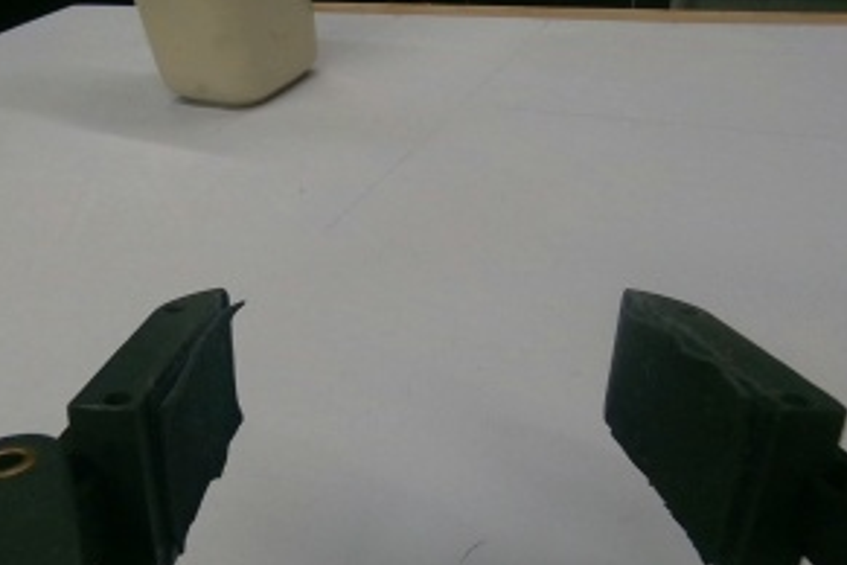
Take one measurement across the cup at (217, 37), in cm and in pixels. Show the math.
Real span ≈ 9.6 cm
Endpoints: (149, 37), (315, 37)
Span in the image = 315 - 149 = 166 px
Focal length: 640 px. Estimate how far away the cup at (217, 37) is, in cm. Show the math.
Depth = focal length * real span / span in the image = 640 * 9.6 / 166 = 37.0 cm
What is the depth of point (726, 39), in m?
0.36
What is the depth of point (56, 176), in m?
0.33
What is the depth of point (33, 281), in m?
0.26
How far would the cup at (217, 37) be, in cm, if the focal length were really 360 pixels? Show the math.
Depth = focal length * real span / span in the image = 360 * 9.6 / 166 = 20.8 cm
